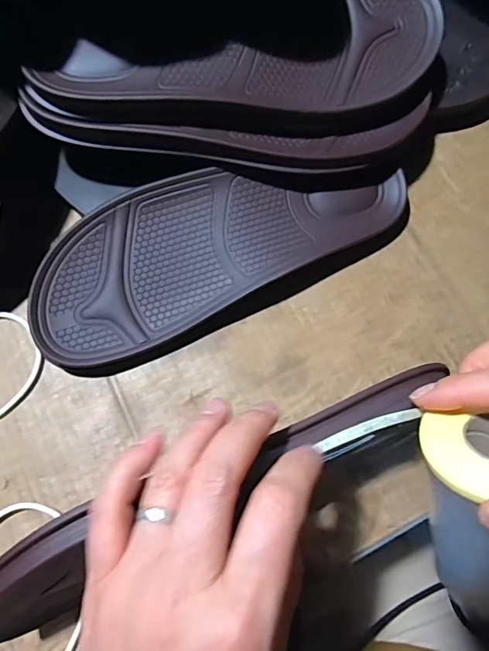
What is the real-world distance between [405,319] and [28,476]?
269 mm

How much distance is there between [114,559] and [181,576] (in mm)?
33

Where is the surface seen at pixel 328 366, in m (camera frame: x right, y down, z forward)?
(0.056, 0.028, 0.315)

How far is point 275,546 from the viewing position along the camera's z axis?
0.156m

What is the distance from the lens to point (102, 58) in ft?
0.936

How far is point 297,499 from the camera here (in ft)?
0.542

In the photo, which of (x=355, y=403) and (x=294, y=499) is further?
(x=355, y=403)

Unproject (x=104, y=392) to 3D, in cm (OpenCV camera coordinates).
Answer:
(-9.2, 4.4, 30.9)

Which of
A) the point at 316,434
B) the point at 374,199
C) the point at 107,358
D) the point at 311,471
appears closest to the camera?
the point at 311,471

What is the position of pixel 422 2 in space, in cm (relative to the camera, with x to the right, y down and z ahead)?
(12.1, -21.9, 31.8)

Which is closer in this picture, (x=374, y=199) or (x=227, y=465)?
(x=227, y=465)

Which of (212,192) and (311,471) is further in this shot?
(212,192)

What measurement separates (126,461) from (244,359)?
0.453 ft

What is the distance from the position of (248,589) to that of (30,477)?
0.200m

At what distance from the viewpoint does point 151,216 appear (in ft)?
1.029

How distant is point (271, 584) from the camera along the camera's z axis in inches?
5.98

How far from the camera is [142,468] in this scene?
0.630 ft

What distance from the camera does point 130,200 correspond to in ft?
1.019

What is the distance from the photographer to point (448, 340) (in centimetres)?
32.0

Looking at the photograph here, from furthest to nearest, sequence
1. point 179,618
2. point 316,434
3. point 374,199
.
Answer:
1. point 374,199
2. point 316,434
3. point 179,618

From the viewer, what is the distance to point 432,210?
350 millimetres

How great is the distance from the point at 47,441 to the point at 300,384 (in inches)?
6.61

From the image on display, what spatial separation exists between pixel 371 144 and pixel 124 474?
0.261m
